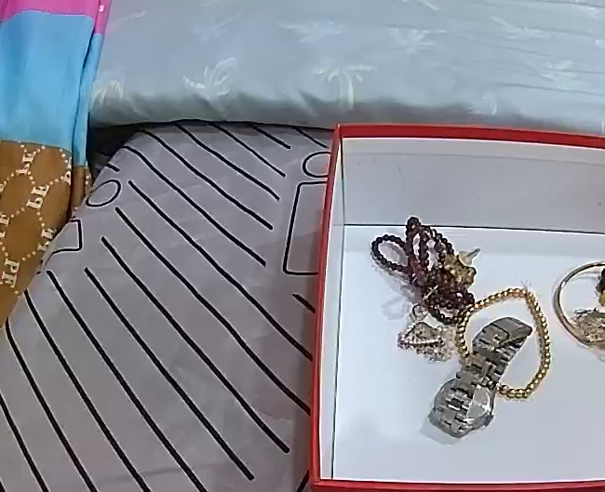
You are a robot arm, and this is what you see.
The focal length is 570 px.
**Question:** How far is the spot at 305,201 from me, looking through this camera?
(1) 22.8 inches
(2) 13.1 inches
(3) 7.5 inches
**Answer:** (2) 13.1 inches

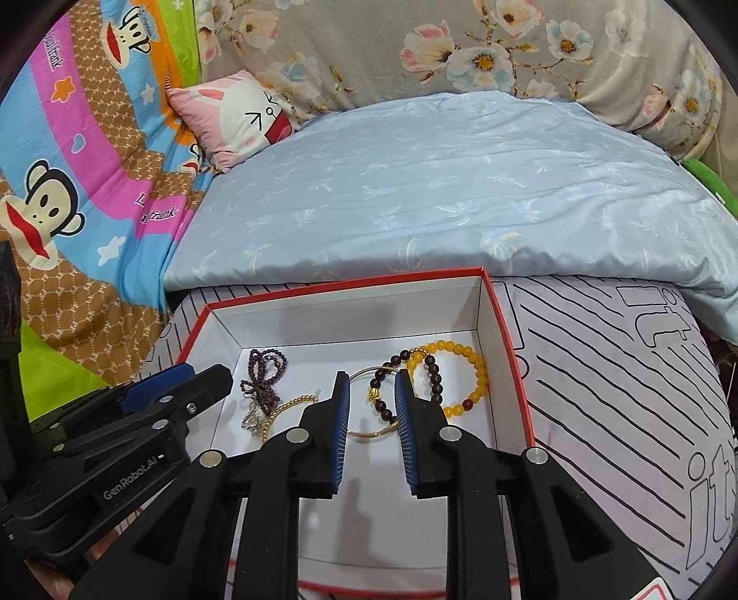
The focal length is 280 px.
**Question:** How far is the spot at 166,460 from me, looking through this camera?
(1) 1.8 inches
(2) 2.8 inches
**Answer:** (2) 2.8 inches

